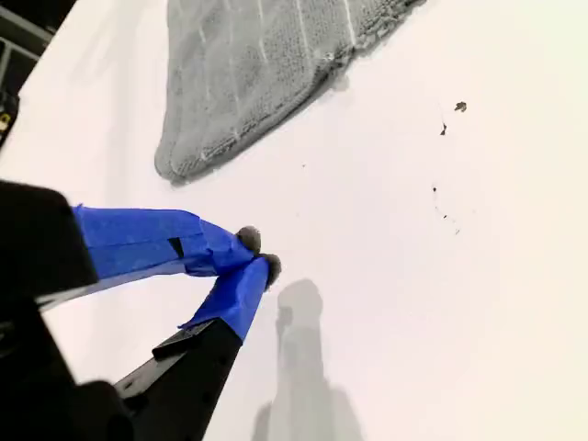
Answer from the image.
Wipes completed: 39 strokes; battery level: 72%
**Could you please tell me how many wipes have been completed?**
39 strokes

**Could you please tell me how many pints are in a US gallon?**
8 pints

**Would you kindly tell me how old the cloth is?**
I'm sorry, but I can't tell the cloth's age from a photo.

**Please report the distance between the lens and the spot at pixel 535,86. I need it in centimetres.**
Its depth is about 12.0 cm.

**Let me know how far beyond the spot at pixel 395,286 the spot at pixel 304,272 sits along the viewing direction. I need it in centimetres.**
Something like 2.7 cm.

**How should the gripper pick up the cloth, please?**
It would be best to pinch a corner or edge of the cloth gently and lift it slowly.

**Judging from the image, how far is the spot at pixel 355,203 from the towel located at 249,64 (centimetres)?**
The distance is about 11.3 cm.

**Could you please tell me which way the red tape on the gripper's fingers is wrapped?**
The tape on the gripper's fingers is actually blue, not red.

